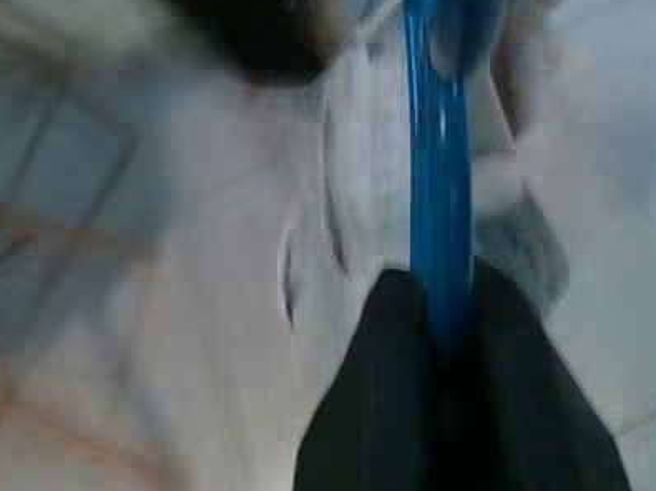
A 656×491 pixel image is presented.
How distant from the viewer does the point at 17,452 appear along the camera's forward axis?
35.28 inches

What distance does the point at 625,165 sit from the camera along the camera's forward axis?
32.77 inches

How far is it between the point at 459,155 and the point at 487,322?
21 millimetres

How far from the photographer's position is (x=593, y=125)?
0.87 metres

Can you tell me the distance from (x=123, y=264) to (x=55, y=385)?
0.18m

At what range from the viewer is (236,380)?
2.789 ft

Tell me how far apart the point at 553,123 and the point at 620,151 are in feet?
0.32

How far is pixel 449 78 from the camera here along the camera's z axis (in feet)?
0.28

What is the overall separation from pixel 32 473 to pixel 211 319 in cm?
27.9

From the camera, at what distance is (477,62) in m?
0.08

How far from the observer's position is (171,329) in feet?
2.98

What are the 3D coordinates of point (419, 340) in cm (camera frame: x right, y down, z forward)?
(1.1, 1.1, 7.8)

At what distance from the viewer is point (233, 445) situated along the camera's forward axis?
820 mm

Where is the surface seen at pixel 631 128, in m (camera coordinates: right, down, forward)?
(0.400, -0.153, 0.853)

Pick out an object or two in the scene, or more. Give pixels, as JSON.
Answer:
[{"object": "blue plastic hanger", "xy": [437, 120]}]

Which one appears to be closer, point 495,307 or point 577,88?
point 495,307

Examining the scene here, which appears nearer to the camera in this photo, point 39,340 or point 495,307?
point 495,307
